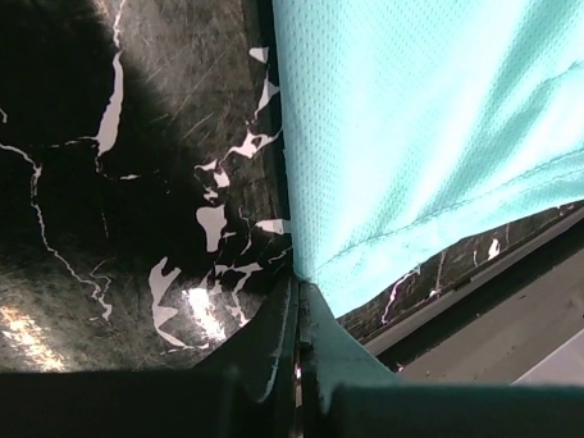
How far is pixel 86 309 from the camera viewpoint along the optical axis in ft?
0.380

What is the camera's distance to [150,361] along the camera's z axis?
0.452ft

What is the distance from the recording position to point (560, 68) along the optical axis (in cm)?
15.7

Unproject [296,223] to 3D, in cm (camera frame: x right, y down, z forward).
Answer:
(0.1, 0.1, 13.4)

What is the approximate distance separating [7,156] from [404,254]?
4.48 inches

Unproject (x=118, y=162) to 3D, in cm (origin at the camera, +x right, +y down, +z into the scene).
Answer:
(-3.4, -1.1, 10.0)

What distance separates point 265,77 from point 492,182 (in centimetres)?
9.7

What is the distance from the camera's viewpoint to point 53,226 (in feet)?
0.328

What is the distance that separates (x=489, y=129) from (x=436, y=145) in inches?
1.00

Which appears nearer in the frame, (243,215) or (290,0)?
(290,0)

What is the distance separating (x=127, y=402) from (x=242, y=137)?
0.086m

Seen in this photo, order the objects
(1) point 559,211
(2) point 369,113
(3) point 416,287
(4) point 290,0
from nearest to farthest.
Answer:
1. (4) point 290,0
2. (2) point 369,113
3. (3) point 416,287
4. (1) point 559,211

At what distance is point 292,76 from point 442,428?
0.088 meters

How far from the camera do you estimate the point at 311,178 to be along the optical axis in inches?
4.87

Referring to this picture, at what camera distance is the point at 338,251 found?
0.145 m

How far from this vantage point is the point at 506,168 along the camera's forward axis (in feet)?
0.547

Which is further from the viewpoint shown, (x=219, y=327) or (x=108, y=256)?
(x=219, y=327)

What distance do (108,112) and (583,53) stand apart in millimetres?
148

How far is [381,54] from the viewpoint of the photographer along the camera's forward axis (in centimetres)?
11.3

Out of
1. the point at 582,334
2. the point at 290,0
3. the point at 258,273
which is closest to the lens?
the point at 290,0

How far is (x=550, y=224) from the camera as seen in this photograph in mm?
241

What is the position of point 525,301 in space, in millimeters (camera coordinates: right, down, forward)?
(129, 46, 271)

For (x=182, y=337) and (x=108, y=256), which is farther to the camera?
(x=182, y=337)
